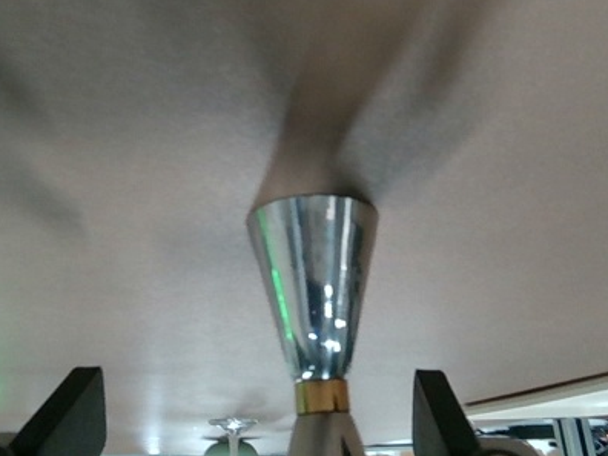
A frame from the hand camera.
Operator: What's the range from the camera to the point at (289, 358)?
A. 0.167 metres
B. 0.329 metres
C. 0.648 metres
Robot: A. 0.167 metres
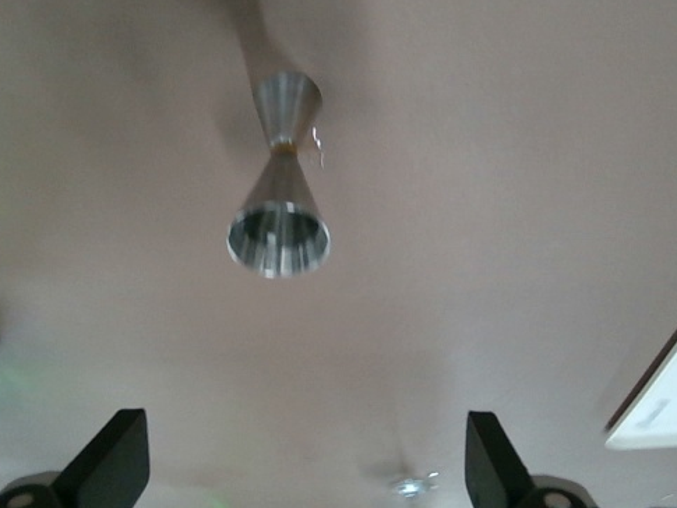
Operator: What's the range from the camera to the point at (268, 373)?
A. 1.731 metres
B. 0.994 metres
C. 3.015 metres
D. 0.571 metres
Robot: D. 0.571 metres
